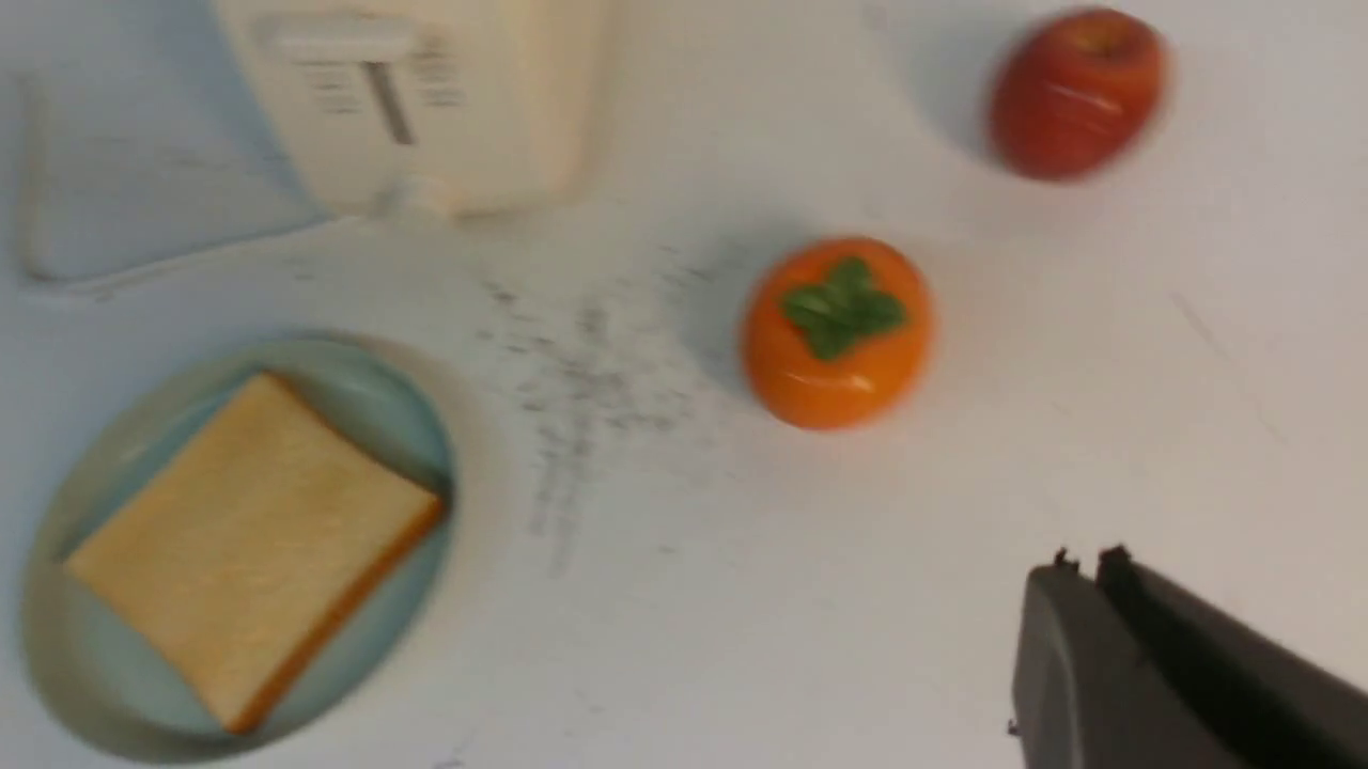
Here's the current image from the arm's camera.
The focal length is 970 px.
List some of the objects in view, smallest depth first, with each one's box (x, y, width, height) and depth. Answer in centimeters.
1. orange persimmon: [741, 237, 194, 193]; 39.5 cm
2. white toaster: [214, 0, 395, 214]; 40.8 cm
3. light blue plate: [21, 339, 434, 425]; 41.2 cm
4. bread slice: [65, 374, 379, 360]; 41.5 cm
5. red apple: [989, 7, 178, 172]; 42.4 cm

